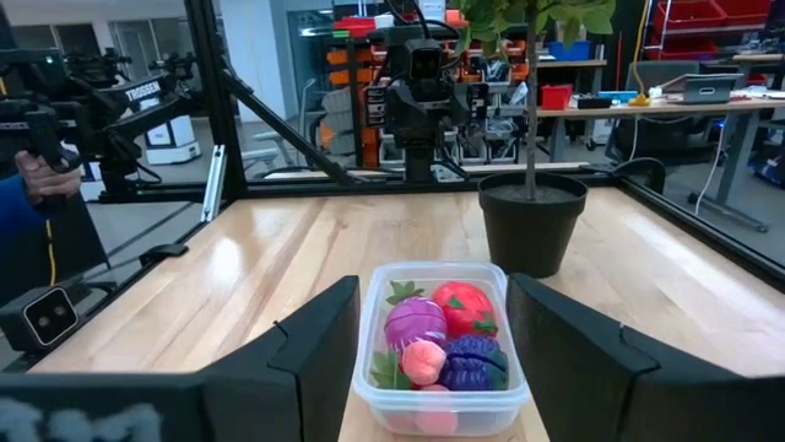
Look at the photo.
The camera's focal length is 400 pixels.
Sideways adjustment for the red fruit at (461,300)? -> Right 3.9 cm.
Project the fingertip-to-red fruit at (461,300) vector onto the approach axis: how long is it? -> 15.1 cm.
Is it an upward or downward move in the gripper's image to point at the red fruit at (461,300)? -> Down.
